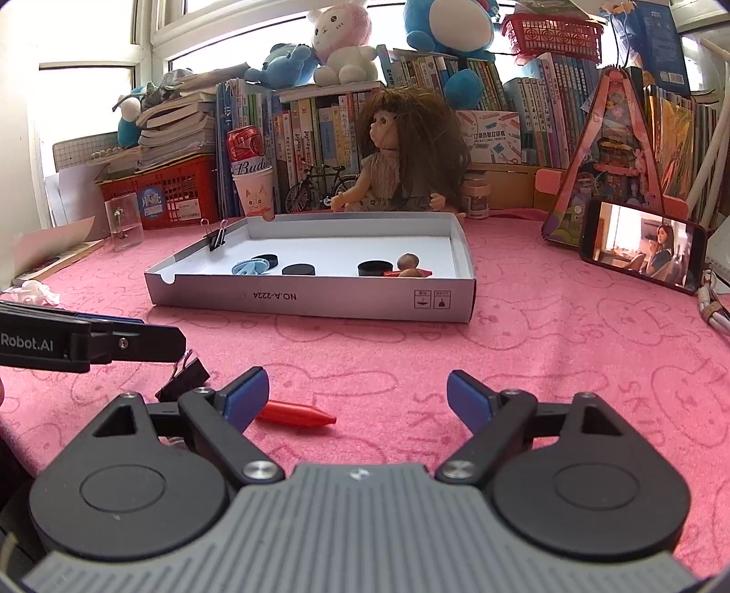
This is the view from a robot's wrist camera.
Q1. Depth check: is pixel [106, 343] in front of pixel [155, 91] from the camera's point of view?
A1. Yes

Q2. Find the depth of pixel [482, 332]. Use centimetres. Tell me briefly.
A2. Looks like 23.3 cm.

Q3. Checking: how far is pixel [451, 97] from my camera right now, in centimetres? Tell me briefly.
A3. Close to 52.5 cm.

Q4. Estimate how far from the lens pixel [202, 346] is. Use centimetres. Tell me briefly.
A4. Estimated at 23.3 cm.

